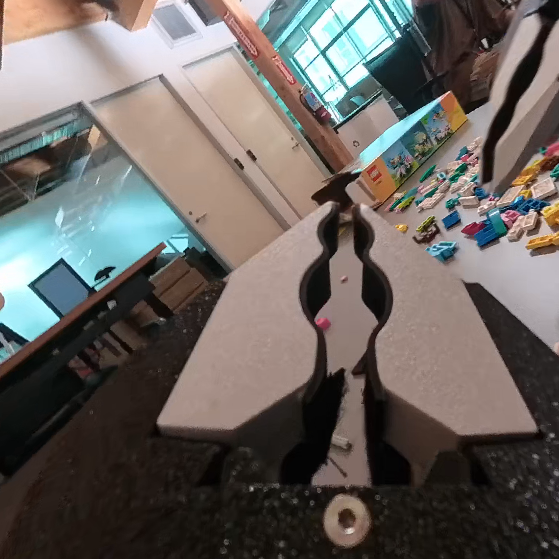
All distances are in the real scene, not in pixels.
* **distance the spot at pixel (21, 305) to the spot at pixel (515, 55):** 156.5 inches
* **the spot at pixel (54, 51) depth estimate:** 156.6 inches
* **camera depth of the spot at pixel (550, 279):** 8.0 inches
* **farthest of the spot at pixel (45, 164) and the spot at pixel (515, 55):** the spot at pixel (45, 164)
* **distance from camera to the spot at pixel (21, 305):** 139.9 inches
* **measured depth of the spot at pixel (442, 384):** 2.7 inches
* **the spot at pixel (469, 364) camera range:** 2.8 inches
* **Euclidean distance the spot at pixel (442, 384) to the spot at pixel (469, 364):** 0.3 inches
